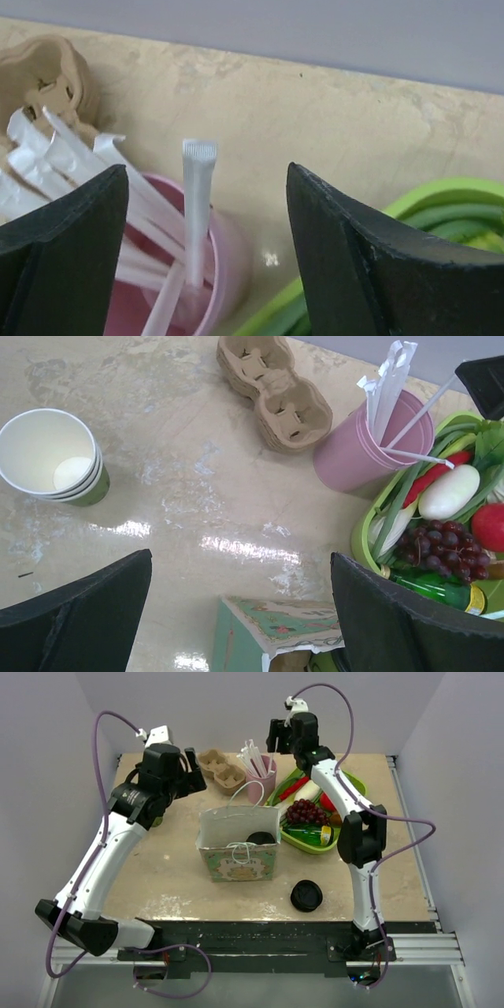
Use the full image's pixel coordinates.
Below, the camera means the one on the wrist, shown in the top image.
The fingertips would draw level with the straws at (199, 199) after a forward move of 0.6 cm.
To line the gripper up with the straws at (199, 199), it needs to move 0.3 cm to the left.
